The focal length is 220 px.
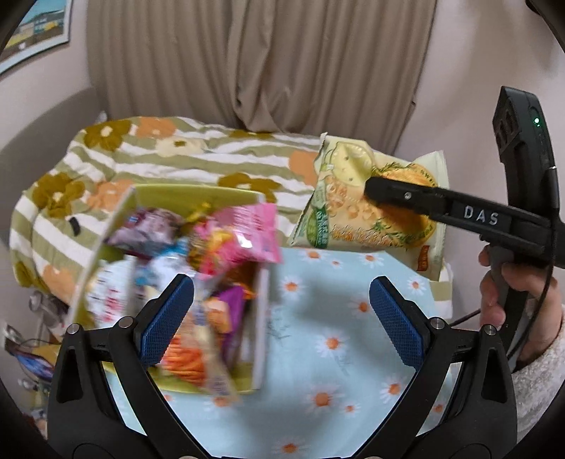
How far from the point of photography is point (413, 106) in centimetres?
103.2

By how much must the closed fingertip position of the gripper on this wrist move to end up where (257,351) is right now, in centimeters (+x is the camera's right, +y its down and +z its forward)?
(-2.5, 10.4, 6.1)

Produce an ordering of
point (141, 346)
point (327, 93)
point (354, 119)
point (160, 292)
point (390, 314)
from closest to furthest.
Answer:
point (141, 346) → point (390, 314) → point (160, 292) → point (327, 93) → point (354, 119)

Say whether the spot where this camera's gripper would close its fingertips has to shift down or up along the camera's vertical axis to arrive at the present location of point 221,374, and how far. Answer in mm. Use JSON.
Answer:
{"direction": "down", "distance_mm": 104}

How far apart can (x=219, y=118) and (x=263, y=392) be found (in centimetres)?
135.8

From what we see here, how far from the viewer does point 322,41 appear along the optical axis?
0.88 meters

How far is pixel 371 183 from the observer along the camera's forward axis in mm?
164

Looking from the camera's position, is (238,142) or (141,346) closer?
(141,346)

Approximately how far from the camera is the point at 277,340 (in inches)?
11.97

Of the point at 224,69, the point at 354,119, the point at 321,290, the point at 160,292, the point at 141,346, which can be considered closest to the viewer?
the point at 141,346

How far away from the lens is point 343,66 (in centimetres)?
100.4

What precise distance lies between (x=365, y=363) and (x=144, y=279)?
0.36 meters

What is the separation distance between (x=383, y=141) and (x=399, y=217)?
1366 mm

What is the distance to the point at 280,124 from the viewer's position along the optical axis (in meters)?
1.21

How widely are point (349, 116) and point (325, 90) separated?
23.8 cm

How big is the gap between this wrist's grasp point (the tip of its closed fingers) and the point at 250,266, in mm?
194

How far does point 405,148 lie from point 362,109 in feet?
1.20

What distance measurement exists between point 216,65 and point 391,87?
1.04 metres

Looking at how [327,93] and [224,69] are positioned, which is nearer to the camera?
[224,69]

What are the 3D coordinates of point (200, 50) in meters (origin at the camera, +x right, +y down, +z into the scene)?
(-0.455, -0.926, 0.891)

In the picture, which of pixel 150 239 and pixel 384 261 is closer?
pixel 150 239

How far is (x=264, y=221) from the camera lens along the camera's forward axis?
11.53 inches

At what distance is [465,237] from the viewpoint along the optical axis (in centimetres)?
68.0

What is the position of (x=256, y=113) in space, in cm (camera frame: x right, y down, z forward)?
(-14.2, -56.3, 108.9)

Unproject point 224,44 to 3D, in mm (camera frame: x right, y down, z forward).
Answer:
(-308, -916, 863)

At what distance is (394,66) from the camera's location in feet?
3.04

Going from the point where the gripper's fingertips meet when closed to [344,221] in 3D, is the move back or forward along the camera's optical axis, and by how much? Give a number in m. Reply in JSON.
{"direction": "forward", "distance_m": 0.037}
